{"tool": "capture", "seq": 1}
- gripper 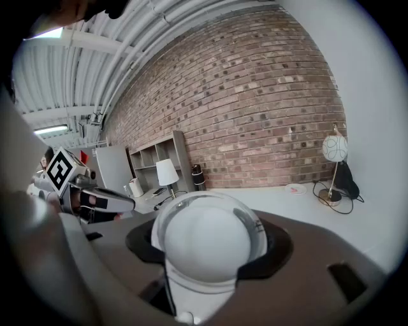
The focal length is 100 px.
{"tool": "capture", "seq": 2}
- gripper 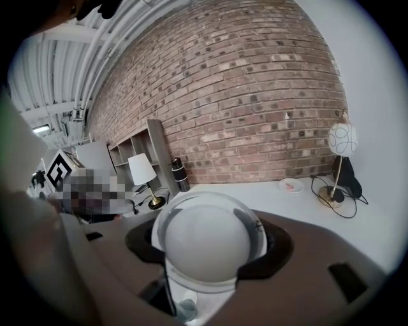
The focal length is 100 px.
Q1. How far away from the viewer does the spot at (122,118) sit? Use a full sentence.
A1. The distance between the camera and the spot at (122,118) comes out to 88 cm.

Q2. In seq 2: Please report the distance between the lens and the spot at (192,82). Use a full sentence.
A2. Looking through the camera, the spot at (192,82) is about 53 cm away.

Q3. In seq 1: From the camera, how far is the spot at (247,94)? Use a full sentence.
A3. The estimated depth of the spot at (247,94) from the camera is 57 cm.

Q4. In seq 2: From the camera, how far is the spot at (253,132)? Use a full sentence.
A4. The spot at (253,132) has a depth from the camera of 51 cm.

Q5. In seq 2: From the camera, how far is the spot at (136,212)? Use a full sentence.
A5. Looking through the camera, the spot at (136,212) is about 56 cm away.

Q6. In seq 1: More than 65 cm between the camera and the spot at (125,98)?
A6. yes

